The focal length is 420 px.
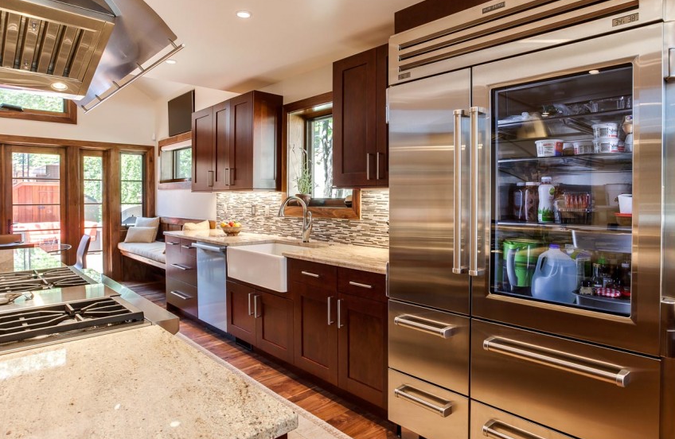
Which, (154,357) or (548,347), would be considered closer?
(154,357)

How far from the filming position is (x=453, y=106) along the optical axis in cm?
194

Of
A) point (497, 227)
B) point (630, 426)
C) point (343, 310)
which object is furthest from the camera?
point (343, 310)

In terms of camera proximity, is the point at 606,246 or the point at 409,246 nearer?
the point at 606,246

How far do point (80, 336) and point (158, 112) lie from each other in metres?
6.51

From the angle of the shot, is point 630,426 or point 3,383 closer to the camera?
point 3,383

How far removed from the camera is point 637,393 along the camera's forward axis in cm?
144

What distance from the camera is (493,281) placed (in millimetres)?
1852

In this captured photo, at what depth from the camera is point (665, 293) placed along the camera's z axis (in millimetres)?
1372

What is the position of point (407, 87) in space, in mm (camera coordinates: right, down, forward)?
(364, -675, 2142)

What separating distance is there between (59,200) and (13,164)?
0.71m

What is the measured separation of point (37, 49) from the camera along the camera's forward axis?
154 centimetres

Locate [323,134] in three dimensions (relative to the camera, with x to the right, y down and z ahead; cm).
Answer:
(-12, -79, 396)

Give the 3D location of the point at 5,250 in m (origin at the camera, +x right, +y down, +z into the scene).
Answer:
(-2.55, 0.23, 3.44)

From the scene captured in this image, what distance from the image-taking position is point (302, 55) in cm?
344

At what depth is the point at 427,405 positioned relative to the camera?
2.07 m

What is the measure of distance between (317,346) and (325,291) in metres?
0.39

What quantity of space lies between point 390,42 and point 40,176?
6000 millimetres

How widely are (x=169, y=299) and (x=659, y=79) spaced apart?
4.82 m

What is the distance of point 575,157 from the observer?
1689 millimetres

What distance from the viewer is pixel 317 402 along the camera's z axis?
107 inches

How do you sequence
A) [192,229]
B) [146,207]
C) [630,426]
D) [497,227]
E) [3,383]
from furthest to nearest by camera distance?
[146,207] > [192,229] > [497,227] > [630,426] > [3,383]

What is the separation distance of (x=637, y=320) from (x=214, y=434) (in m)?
1.44
